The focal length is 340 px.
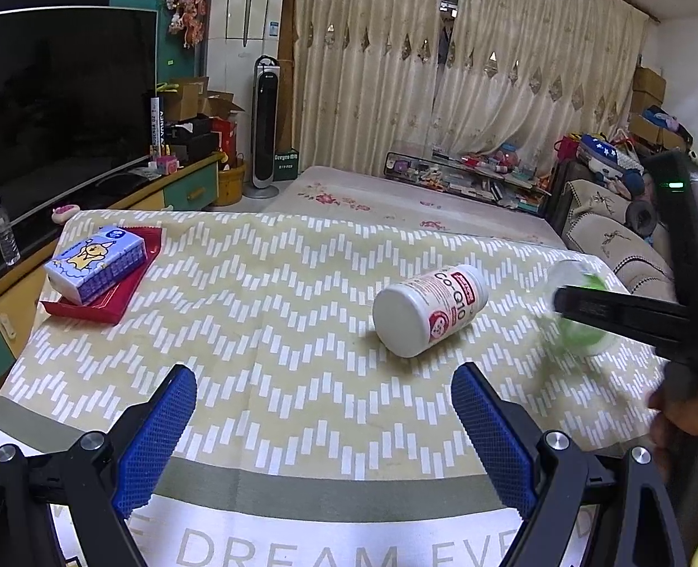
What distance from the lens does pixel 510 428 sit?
2.96 inches

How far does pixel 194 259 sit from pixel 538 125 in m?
2.841

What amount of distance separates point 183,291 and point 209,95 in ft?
6.565

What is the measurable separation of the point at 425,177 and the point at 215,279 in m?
2.282

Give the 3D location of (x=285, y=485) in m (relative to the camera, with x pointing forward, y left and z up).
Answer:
(0.137, 0.028, -0.094)

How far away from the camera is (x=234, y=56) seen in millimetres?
1814

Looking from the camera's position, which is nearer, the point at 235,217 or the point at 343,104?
the point at 235,217

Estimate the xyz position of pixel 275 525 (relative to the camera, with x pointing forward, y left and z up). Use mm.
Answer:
(120, 30, -106)

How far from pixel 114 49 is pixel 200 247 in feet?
5.152

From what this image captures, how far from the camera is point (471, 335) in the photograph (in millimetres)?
245

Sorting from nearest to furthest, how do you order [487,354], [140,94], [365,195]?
1. [487,354]
2. [140,94]
3. [365,195]

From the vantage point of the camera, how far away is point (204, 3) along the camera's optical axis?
1491 millimetres

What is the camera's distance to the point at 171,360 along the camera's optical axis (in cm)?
18.3

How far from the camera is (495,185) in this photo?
2.231m

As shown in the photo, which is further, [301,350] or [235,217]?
[235,217]

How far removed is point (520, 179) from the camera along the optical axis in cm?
218.7

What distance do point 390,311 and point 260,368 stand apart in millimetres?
85

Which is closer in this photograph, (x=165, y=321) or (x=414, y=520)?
(x=414, y=520)

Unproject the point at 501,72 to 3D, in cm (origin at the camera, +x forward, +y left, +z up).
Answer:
(207.5, -120.5, 158.8)

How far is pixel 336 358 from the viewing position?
0.209m

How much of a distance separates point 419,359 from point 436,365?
0.012 m

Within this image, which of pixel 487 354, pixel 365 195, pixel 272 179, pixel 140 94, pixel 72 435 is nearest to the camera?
pixel 72 435

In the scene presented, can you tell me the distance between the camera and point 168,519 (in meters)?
0.109
